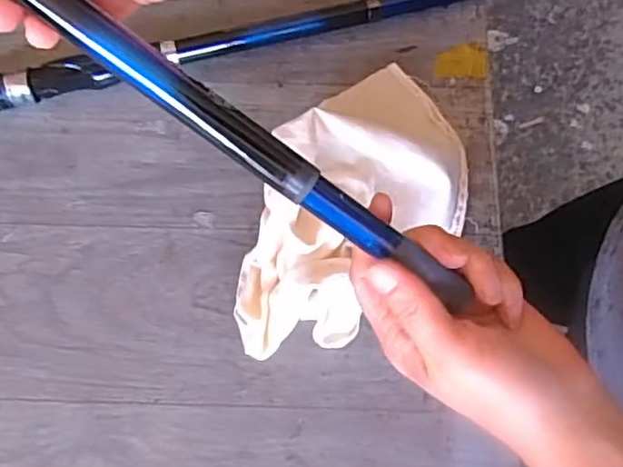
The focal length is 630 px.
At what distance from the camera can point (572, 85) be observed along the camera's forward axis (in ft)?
4.636

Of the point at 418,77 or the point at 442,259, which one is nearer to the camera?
the point at 442,259

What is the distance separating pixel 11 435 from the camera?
0.421 m

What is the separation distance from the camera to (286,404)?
42.9 centimetres

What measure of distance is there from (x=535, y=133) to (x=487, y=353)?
1.202 metres

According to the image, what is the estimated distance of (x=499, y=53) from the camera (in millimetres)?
1443

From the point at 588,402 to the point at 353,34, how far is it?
13.82 inches

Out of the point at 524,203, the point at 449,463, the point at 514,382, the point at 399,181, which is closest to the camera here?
the point at 514,382

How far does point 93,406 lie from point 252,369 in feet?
0.360

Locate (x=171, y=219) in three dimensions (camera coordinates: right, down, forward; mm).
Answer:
(-105, -11, 472)

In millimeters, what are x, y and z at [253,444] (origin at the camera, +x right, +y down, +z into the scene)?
(-38, 141, 421)

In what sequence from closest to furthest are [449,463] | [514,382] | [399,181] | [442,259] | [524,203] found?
[514,382] → [442,259] → [449,463] → [399,181] → [524,203]

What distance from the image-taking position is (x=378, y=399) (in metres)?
0.430

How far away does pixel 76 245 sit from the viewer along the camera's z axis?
0.465 metres

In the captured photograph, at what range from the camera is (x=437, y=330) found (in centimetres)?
27.8

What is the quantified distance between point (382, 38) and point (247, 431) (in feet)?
1.071

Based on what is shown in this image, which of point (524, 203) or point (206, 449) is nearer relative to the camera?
point (206, 449)

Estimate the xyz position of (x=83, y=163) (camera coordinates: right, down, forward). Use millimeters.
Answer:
(-176, -54, 488)

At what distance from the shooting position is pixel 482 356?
275mm

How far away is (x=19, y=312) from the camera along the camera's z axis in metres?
0.449

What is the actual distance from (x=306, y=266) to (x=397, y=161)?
0.365ft

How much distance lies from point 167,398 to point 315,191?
214 millimetres

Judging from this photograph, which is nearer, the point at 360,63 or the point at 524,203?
the point at 360,63
